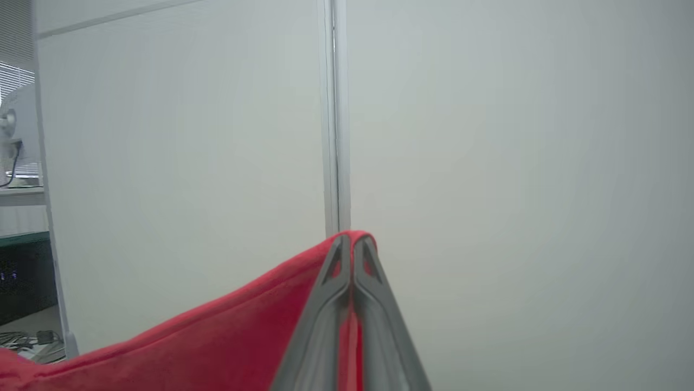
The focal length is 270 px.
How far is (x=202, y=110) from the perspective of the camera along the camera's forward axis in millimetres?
712

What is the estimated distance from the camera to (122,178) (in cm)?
77.6

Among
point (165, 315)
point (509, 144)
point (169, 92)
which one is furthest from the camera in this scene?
point (165, 315)

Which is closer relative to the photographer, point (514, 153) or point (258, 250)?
point (514, 153)

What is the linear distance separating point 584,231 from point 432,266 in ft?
1.106

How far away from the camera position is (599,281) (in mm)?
579

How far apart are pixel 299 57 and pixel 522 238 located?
2.233 ft

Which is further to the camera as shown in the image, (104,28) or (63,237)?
(63,237)

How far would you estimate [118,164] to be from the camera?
773 mm

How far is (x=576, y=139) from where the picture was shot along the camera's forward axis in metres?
0.561

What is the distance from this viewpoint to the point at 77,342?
0.882 m

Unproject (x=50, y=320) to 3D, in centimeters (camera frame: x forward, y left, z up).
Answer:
(130.5, 153.4, -52.8)

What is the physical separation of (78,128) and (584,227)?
139.0 cm

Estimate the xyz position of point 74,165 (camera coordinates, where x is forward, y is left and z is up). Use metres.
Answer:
(0.800, 0.848, 0.163)

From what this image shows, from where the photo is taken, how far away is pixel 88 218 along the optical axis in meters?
0.811

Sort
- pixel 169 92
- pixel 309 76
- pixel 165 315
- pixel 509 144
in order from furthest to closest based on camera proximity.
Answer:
pixel 165 315, pixel 169 92, pixel 309 76, pixel 509 144

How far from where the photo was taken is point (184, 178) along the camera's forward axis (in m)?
0.746

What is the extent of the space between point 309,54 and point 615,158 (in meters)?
0.722

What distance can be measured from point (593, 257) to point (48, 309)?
7.698 feet

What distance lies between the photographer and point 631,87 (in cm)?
52.8

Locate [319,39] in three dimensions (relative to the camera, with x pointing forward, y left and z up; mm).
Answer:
(639, 68, 428)

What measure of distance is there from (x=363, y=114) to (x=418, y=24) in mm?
230
